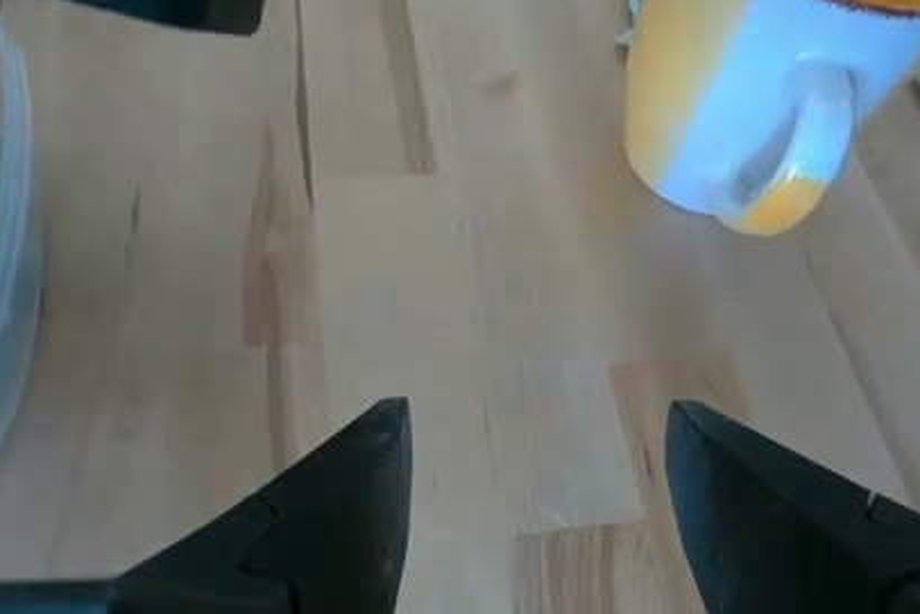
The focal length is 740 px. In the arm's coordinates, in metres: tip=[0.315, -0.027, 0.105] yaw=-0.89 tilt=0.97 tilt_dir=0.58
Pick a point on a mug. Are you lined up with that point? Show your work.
Mug: at (859, 5)
Going straight down, the gripper lands at: (460, 596)
Gap right in the image ≈ 0.084 m
Gap up in the image ≈ 0.115 m
Image right, in the arm's axes = (cos(yaw), sin(yaw)) = (cos(-0.89), sin(-0.89)) = (0.629, -0.777)
Image up, in the arm's axes = (-sin(yaw), cos(yaw)) = (0.777, 0.629)
Move = gap right · image right + gap up · image up = 0.084 · (0.629, -0.777) + 0.115 · (0.777, 0.629) = (0.142, 0.007) m
Goal = tip + move = (0.315, -0.027) + (0.142, 0.007) = (0.457, -0.020) m
Length of the move = √(0.142² + 0.007²) = 0.142 m
Lined up (within 0.02 m)? 0.142 ≥ 0.02, so no
